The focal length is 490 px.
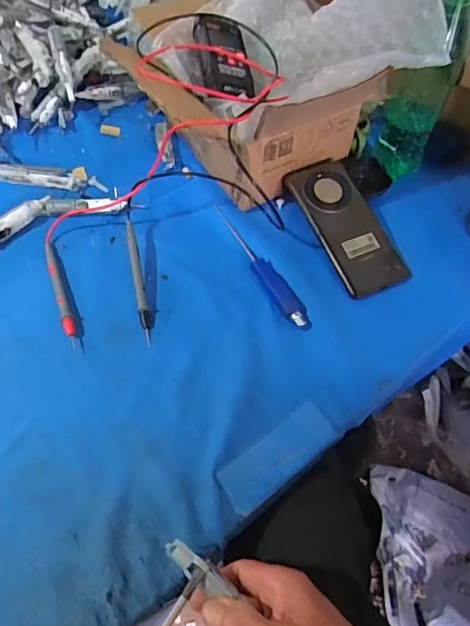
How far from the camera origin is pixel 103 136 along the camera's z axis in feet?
2.154

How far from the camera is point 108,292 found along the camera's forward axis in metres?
0.518

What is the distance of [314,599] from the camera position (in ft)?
1.123

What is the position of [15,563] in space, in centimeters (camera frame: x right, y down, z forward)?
(-17.1, 19.6, 38.5)

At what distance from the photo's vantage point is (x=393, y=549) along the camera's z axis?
93.7 cm

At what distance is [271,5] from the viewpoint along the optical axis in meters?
0.609

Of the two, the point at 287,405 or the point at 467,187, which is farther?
the point at 467,187

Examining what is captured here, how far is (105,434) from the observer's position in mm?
441

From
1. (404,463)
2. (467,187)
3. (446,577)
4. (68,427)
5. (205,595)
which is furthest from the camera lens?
(404,463)

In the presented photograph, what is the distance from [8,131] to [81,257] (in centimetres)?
23.3

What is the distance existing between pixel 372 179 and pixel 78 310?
37.2 centimetres

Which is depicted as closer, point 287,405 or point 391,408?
point 287,405

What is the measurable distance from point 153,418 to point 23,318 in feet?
0.575

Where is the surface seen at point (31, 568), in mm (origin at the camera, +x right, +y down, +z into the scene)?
(-158, 199, 384)

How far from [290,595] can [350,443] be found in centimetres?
49.6

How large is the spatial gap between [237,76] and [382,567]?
0.859 m

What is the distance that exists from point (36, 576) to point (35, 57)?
23.45 inches

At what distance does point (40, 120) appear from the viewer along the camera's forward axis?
65.2 cm

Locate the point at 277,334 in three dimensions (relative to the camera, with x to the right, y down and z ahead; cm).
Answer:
(4.3, 2.2, 49.7)

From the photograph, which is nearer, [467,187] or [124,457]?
[124,457]

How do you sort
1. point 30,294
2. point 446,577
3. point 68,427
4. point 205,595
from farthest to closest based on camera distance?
point 446,577 > point 30,294 > point 68,427 > point 205,595

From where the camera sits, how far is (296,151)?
0.548m

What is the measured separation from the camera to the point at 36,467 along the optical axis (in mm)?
422
